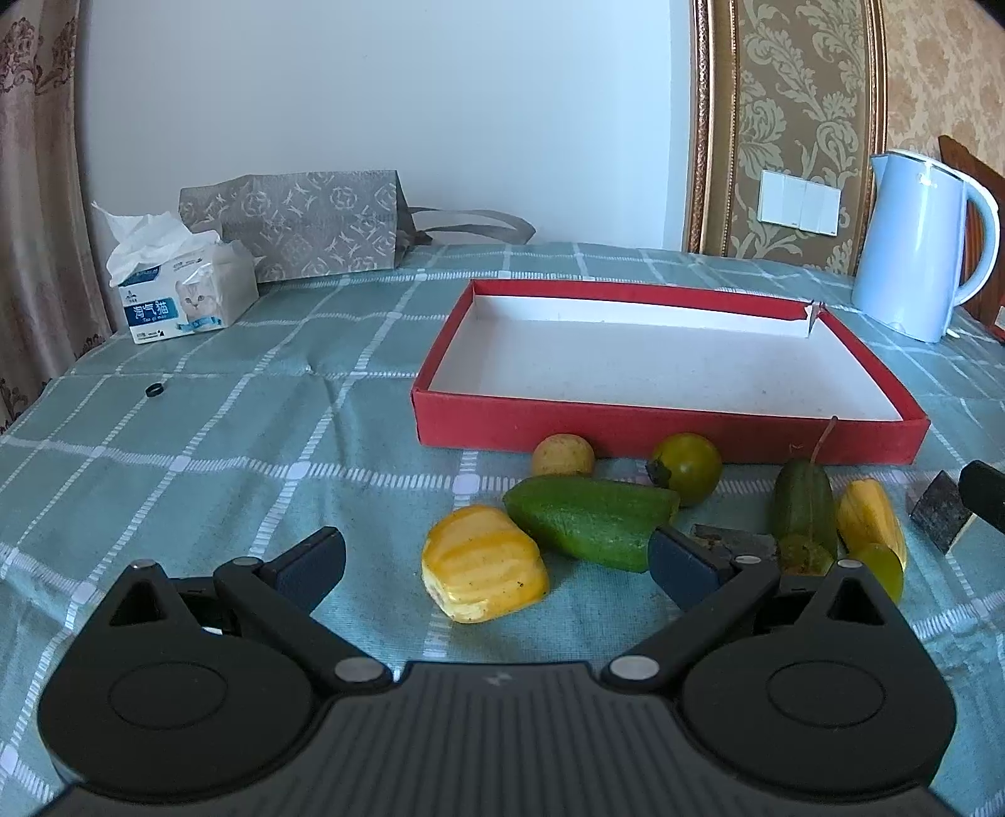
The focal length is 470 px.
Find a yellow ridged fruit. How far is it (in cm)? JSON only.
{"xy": [483, 569], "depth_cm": 15.7}
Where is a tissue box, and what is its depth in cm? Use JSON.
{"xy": [207, 288], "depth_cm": 37.3}
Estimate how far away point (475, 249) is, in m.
0.584
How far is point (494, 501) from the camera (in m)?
0.216
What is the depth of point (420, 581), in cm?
17.7
